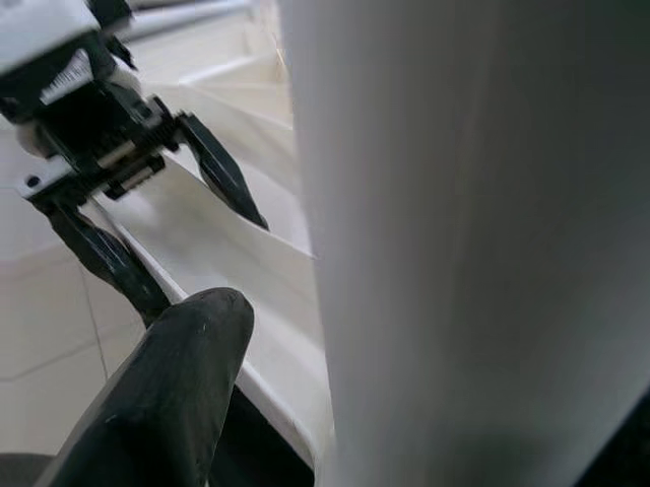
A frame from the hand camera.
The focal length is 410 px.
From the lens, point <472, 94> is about 8 cm away.
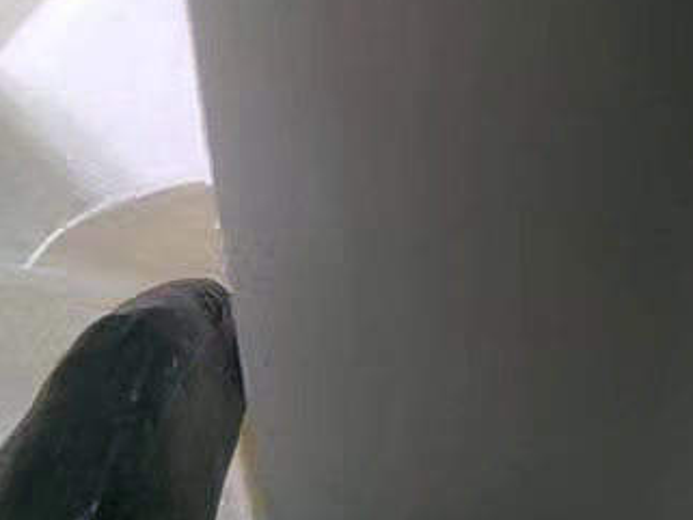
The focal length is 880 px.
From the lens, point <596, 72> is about 6 cm away.
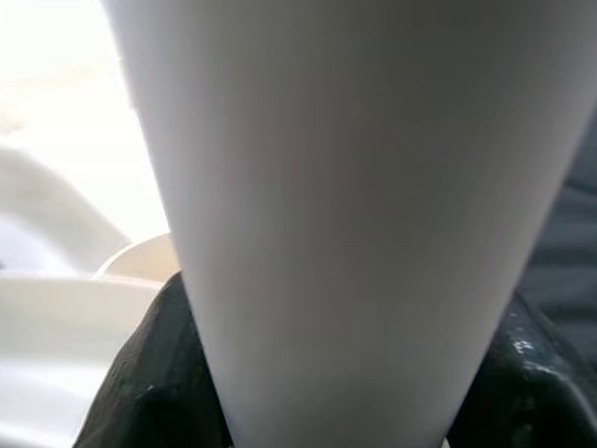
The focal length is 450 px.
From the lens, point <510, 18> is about 5 cm away.
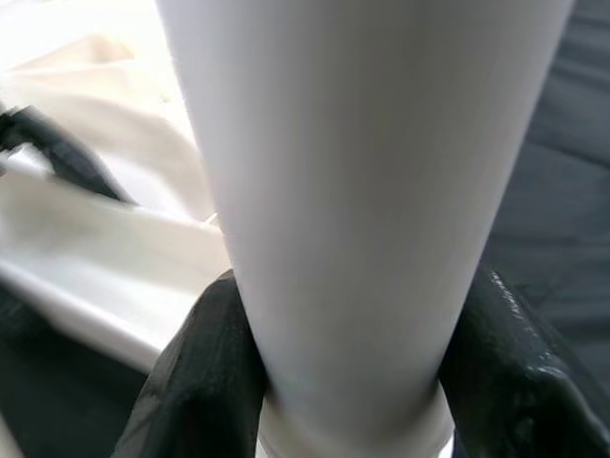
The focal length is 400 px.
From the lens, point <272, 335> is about 6 cm away.
